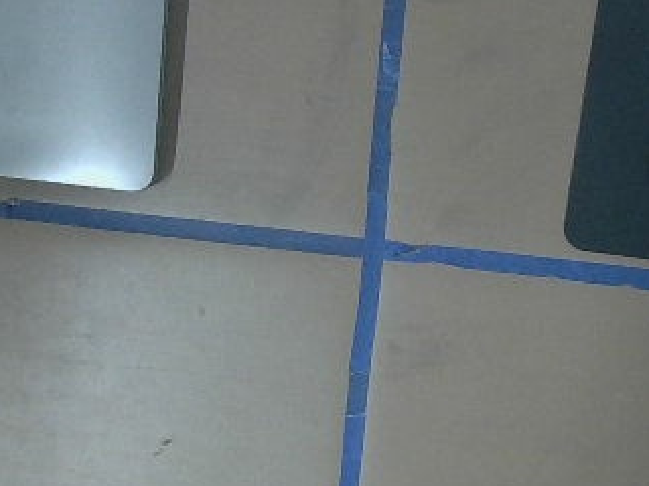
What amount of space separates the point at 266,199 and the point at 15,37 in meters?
0.14

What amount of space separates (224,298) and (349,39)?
140 mm

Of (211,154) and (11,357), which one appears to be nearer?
(211,154)

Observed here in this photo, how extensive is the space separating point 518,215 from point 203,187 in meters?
0.15

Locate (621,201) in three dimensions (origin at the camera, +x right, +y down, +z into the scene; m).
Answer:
(0.140, -0.020, 0.435)

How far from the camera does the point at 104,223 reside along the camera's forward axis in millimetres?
475

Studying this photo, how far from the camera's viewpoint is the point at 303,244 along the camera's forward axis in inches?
18.18

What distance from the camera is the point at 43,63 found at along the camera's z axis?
462 millimetres

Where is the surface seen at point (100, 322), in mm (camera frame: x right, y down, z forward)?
(-111, 40, 483)

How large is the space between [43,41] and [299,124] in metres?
0.12

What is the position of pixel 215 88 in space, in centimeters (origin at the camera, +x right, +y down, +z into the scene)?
(-5.1, -7.4, 45.8)

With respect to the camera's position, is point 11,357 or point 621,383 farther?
point 11,357

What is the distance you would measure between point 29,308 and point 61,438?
0.07 m

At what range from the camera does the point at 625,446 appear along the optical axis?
45.1 centimetres

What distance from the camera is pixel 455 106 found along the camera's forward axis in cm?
44.1

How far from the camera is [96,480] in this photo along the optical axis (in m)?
0.49

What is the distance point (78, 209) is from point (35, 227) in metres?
0.02

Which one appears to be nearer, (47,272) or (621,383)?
(621,383)

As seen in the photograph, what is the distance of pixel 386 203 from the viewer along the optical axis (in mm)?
453

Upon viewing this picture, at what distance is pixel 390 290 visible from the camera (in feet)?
1.50

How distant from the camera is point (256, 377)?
0.47m
